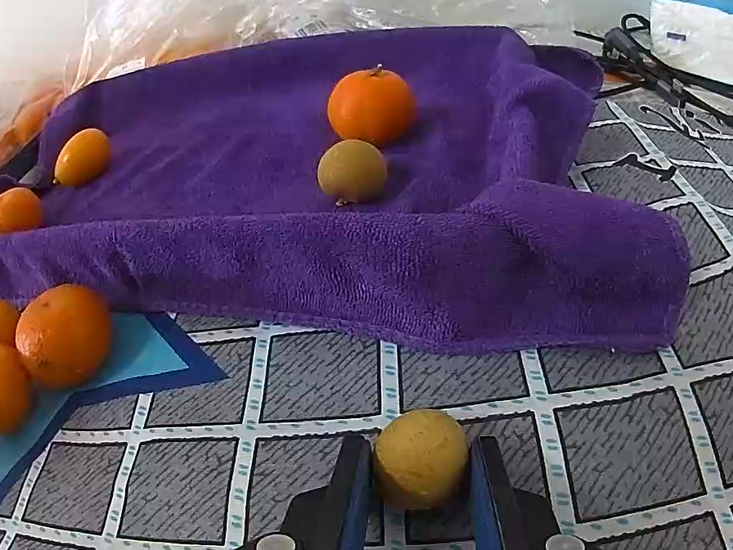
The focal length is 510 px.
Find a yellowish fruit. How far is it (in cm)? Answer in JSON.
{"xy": [420, 458], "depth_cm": 10.6}
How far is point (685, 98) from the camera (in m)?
0.27
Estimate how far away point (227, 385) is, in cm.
15.4
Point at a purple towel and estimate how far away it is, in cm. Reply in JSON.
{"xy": [280, 250], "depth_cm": 15.0}
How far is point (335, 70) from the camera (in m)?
0.29
